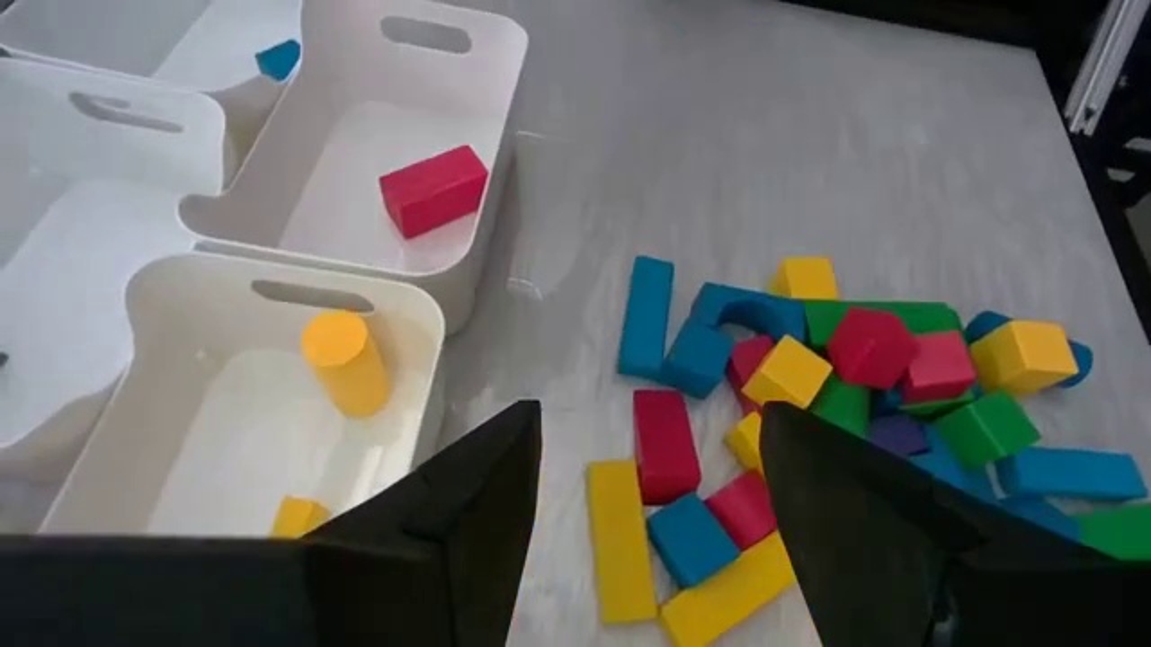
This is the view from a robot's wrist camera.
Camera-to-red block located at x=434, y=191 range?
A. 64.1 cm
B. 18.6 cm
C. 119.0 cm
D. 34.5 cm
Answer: D
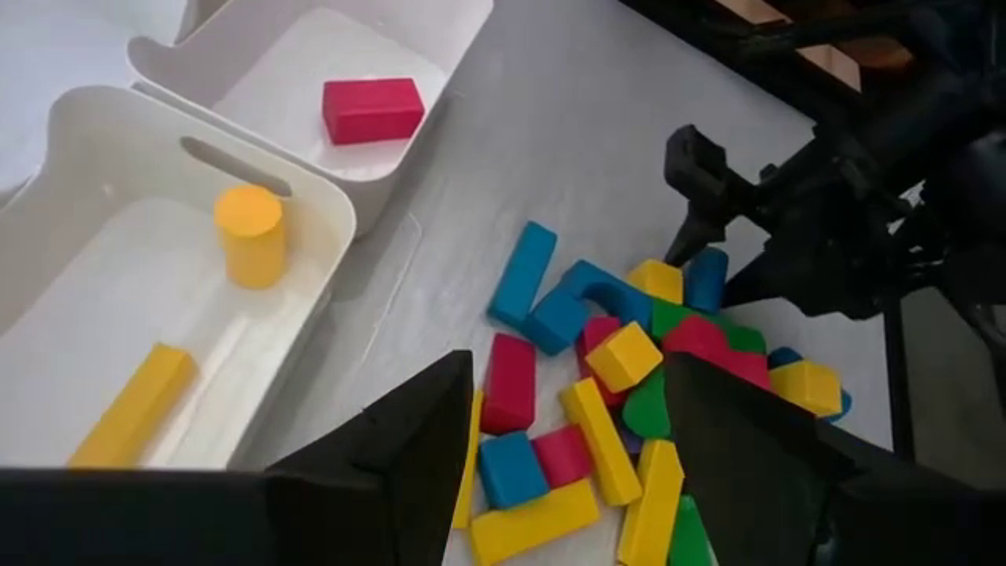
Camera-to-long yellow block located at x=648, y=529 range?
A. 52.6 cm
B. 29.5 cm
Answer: B
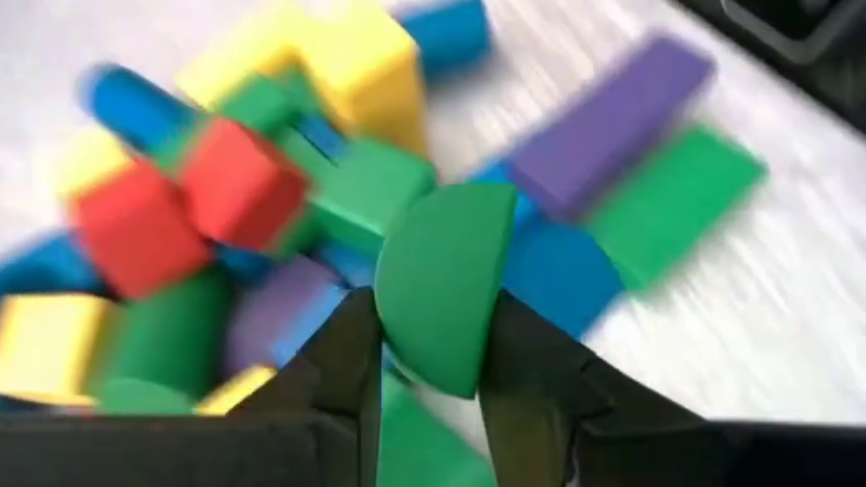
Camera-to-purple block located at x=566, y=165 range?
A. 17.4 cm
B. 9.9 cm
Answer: A
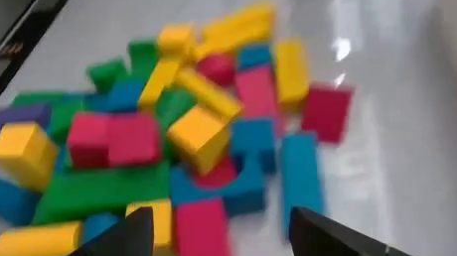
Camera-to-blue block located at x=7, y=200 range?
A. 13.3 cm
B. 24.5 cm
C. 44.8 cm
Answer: B
